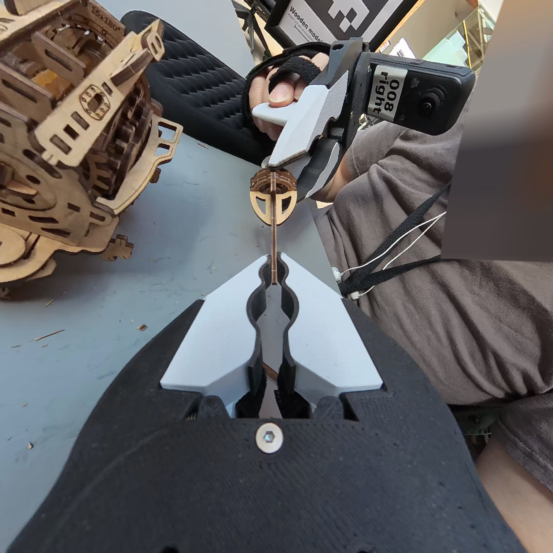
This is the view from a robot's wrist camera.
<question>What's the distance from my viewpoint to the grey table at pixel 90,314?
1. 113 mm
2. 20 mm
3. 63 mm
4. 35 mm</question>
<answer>1</answer>
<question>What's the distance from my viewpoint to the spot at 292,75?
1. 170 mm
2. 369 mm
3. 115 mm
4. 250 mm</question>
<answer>1</answer>
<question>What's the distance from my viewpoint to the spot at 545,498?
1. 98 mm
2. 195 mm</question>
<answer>2</answer>
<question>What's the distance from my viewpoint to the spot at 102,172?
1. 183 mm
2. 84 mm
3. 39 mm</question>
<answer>2</answer>
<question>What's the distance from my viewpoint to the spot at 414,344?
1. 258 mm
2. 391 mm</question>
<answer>1</answer>
